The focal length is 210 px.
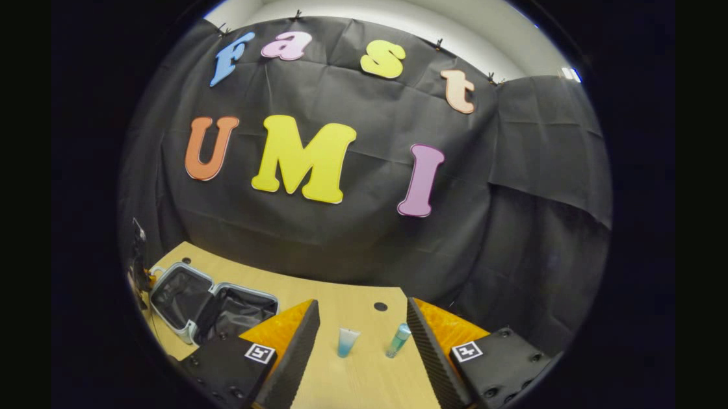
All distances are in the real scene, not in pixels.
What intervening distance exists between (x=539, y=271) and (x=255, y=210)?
1213 mm

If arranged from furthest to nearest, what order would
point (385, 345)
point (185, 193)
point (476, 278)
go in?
point (476, 278) > point (185, 193) > point (385, 345)

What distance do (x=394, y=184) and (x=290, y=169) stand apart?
0.386m

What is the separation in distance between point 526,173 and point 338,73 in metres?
0.919

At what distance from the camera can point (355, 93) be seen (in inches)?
28.27

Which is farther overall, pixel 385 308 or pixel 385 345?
pixel 385 308

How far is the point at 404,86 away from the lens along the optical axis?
736mm

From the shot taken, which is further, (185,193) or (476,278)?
(476,278)

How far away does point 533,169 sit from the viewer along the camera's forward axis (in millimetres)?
713

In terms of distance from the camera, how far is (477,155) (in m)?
0.868

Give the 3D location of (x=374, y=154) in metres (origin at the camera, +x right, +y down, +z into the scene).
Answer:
(0.040, -0.212, 0.767)

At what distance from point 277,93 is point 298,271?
32.38 inches

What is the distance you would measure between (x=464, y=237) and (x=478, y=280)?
29.4 cm

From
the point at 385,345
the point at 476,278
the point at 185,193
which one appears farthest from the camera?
the point at 476,278

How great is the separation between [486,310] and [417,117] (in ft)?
3.474

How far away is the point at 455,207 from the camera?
0.875 metres

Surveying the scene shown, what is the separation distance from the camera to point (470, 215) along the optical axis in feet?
2.955

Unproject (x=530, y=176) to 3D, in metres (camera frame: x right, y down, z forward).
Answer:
(0.734, -0.163, 0.728)

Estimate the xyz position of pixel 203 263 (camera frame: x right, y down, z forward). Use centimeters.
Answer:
(-69.3, 26.9, 69.2)

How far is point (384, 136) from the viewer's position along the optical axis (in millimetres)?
761

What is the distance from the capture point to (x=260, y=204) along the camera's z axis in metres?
0.745

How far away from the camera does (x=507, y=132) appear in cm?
83.5

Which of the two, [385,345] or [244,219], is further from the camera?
[244,219]
